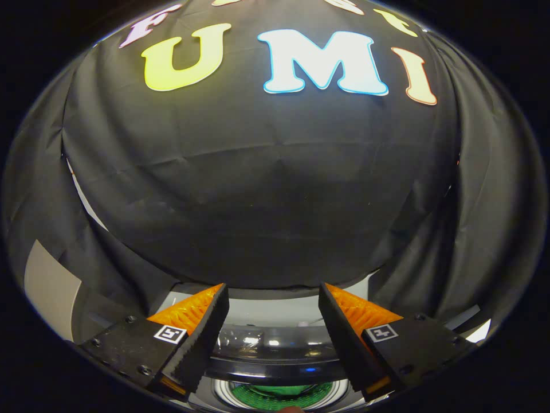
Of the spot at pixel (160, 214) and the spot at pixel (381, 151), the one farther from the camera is the spot at pixel (160, 214).
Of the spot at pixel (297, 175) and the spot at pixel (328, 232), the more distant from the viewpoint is the spot at pixel (328, 232).
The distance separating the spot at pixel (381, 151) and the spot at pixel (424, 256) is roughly 59.1 cm.
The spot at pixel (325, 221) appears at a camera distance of 66.2 cm.
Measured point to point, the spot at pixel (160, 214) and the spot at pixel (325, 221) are 65.2 cm apart.
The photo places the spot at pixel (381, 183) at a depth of 57.4 cm.
